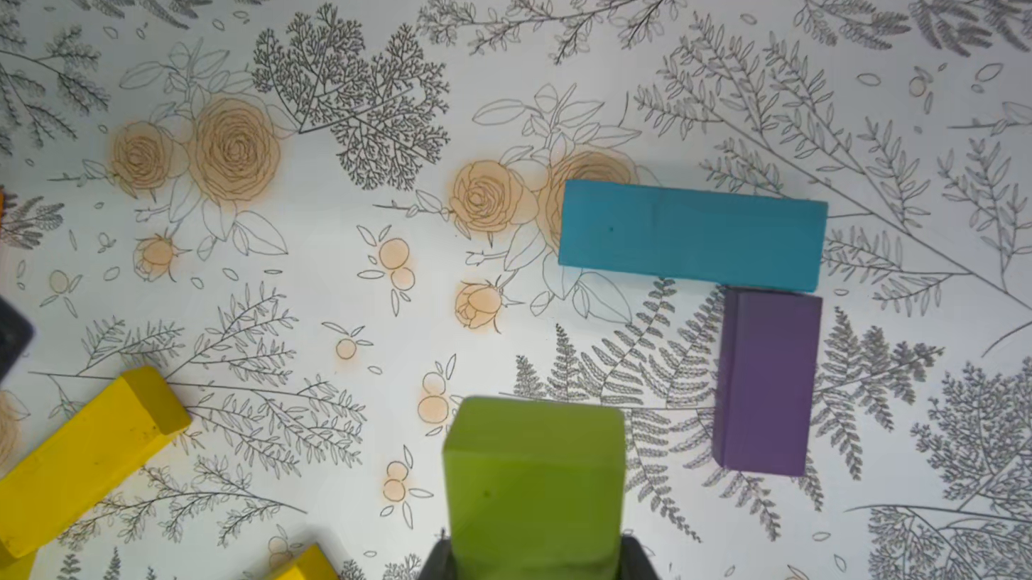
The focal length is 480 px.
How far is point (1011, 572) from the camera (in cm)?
17.7
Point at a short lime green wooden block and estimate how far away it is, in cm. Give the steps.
Position in the image: (533, 456)
Edges: (453, 546), (617, 557)
Size in pixels = sqrt((617 - 453)^2 + (557 - 546)^2) = 164 px
Physical size: about 2.9 cm
Distance = focal length * physical size / size in pixels = 480 * 2.9 / 164 = 8.5 cm
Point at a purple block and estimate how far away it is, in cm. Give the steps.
Position in the image: (770, 334)
Edges: (757, 471), (774, 292)
Size in pixels = sqrt((774 - 757)^2 + (471 - 292)^2) = 180 px
Physical size: about 5.9 cm
Distance = focal length * physical size / size in pixels = 480 * 5.9 / 180 = 15.7 cm
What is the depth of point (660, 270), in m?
0.168
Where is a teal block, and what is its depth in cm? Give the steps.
Position in the image: (737, 240)
Edges: (562, 223), (823, 248)
Size in pixels = sqrt((823 - 562)^2 + (248 - 223)^2) = 262 px
Physical size: about 8.9 cm
Distance = focal length * physical size / size in pixels = 480 * 8.9 / 262 = 16.3 cm
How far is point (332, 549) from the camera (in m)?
0.203
